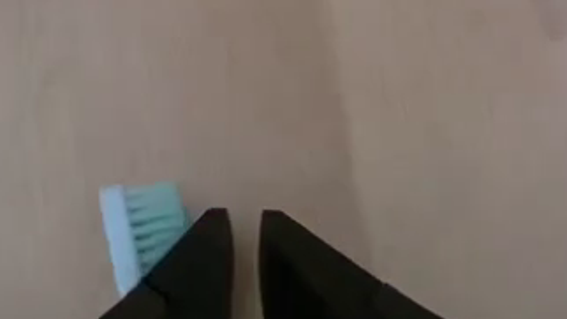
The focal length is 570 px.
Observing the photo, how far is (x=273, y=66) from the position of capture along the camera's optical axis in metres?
0.128

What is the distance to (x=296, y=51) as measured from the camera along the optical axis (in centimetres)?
12.9

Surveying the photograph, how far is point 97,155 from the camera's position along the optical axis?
11.7cm

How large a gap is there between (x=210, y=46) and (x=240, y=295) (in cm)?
5.4

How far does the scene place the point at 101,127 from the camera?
0.119m

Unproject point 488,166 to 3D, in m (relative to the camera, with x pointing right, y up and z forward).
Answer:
(0.042, -0.001, 0.128)

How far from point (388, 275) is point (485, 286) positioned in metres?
0.019

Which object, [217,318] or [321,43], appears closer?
[217,318]

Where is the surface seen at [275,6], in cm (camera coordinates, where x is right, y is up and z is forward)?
(-0.2, 3.5, 13.2)

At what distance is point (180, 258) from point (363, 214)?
51 mm

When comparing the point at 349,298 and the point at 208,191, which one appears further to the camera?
the point at 208,191

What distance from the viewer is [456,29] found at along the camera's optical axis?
13.5 centimetres

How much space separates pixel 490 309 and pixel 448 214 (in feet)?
0.064

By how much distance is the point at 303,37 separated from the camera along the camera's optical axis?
13.0cm

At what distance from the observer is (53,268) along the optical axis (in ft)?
0.360

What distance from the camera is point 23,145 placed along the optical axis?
116 mm

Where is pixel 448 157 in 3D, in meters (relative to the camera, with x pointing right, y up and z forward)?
(0.034, 0.001, 0.127)

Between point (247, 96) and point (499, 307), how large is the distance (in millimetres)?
65

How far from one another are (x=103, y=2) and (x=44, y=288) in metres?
0.065

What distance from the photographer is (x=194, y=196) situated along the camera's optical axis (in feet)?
0.386

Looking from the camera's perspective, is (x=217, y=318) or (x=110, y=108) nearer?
(x=217, y=318)
